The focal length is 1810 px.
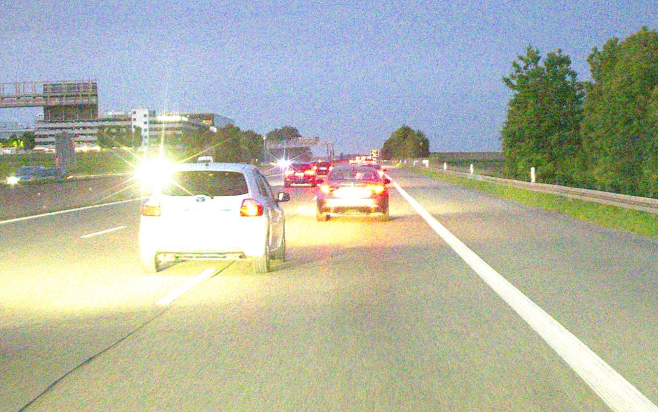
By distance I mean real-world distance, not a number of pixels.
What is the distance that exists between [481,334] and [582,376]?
340 cm

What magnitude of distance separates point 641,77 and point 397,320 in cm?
4532

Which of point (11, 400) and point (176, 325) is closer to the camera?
point (11, 400)

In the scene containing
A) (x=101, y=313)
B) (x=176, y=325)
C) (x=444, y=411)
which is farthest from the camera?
(x=101, y=313)

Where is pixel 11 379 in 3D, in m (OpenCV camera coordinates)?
(-2.25, 1.22, 12.98)

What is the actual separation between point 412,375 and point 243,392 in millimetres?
1450

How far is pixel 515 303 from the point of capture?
19751 millimetres

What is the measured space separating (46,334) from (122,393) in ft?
14.4

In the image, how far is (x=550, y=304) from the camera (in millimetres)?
19455

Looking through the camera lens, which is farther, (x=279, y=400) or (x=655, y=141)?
(x=655, y=141)

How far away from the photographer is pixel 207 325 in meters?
17.1

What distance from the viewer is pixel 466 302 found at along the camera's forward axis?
20047 mm

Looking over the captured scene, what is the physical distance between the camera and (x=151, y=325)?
1706 cm

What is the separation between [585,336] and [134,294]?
6940 millimetres

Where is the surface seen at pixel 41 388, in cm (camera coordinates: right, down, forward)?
(-194, 122, 1230)

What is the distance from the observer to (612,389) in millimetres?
12231

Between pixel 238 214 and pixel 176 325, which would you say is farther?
pixel 238 214

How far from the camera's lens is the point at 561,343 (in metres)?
15.3

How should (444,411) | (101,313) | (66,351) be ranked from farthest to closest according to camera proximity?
(101,313) > (66,351) > (444,411)

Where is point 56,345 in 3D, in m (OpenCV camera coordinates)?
(-2.29, 1.16, 15.31)

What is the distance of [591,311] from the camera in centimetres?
1862

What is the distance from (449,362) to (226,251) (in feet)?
30.5

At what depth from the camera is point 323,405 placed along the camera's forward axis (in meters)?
11.5
